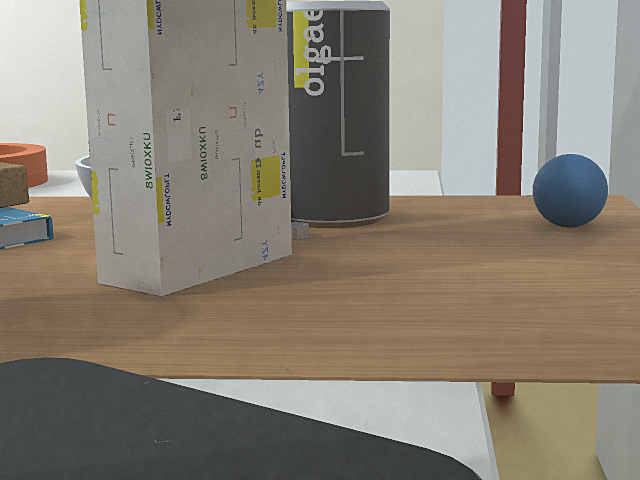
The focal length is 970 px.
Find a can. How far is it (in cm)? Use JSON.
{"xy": [339, 112], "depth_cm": 51.9}
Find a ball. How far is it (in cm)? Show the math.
Position in the image: (570, 190)
Opposite edges: (532, 190), (607, 190)
Apparent size = 607 - 532 = 75 px
Actual size ~ 3.9 cm
Distance = focal length * actual size / apparent size = 970 * 3.9 / 75 = 50.4 cm
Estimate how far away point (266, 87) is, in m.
0.442
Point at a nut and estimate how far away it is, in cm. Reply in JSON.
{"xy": [299, 231], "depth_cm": 50.7}
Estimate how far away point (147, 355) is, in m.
0.332
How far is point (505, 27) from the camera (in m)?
2.214
